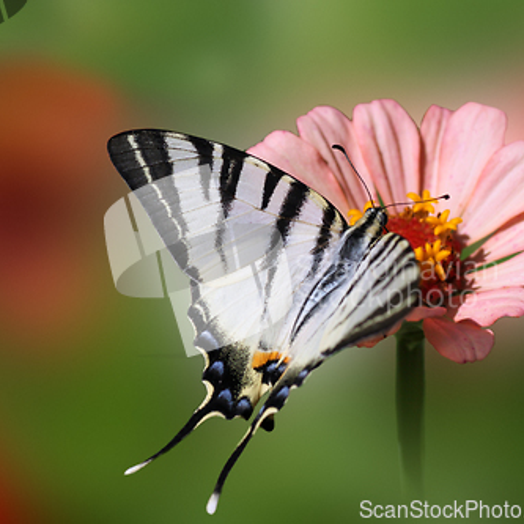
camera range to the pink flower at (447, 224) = 15 cm.
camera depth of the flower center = 15 cm.
